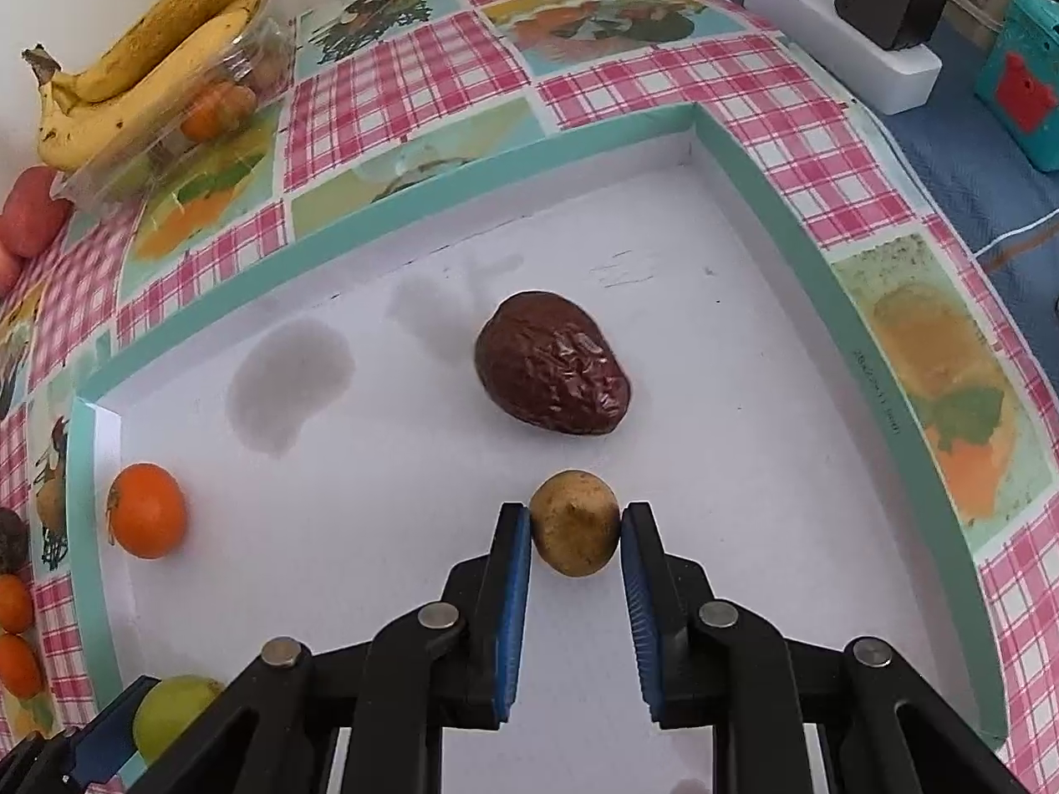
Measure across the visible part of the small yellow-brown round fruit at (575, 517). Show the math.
Real size: about 2.6 cm
Endpoints: (567, 470), (586, 576)
Apparent size = sqrt((586 - 567)^2 + (576 - 470)^2) = 108 px
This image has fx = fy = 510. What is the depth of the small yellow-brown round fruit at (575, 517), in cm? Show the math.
Distance = focal length * real size / apparent size = 510 * 2.6 / 108 = 12.3 cm
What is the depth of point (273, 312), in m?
0.174
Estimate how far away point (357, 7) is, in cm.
27.7
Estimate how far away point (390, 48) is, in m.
0.245
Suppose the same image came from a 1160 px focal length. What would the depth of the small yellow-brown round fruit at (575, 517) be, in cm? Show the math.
Distance = focal length * real size / apparent size = 1160 * 2.6 / 108 = 27.9 cm
